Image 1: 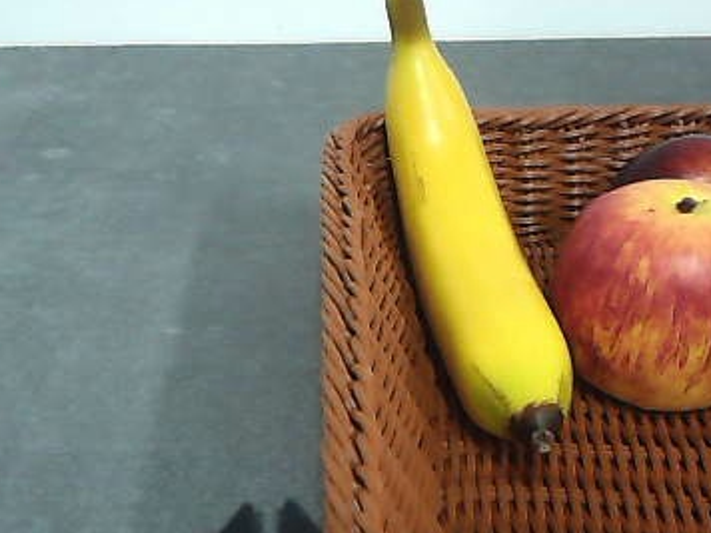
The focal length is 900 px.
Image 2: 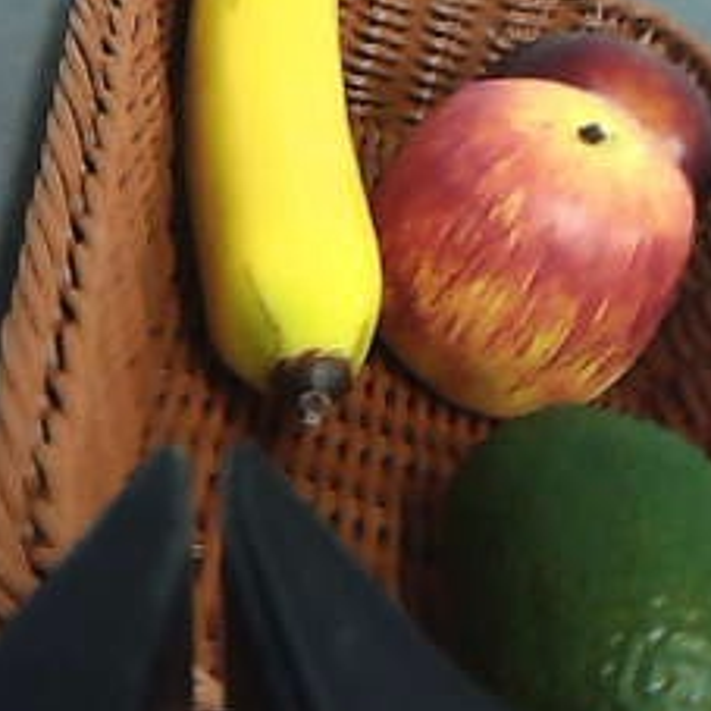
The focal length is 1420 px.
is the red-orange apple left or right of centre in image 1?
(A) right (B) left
A
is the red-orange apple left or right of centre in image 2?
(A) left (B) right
B
